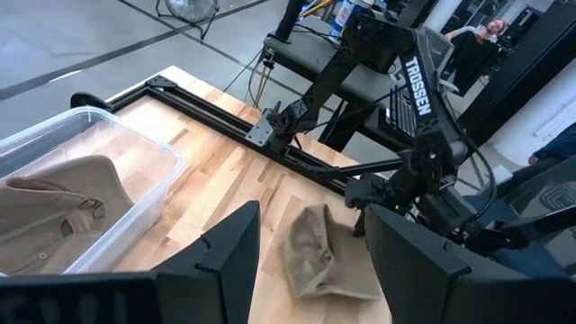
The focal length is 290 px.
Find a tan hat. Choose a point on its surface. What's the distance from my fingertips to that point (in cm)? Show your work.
Where the fingertips would meet: pixel (317, 215), depth ≈ 11.0 cm
Tan hat: pixel (327, 255), depth ≈ 59.9 cm
Ahead = object depth - fingertip depth = 59.9 - 11.0 = 48.9 cm
Right of the fingertips ≈ 6.5 cm
Down from the fingertips ≈ 16.7 cm
Straight-line distance = √(ahead² + right² + down²) = √(48.9² + 6.5² + 16.7²) = 52.1 cm
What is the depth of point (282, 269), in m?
0.569
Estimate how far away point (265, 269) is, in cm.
55.5
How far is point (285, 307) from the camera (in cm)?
51.8
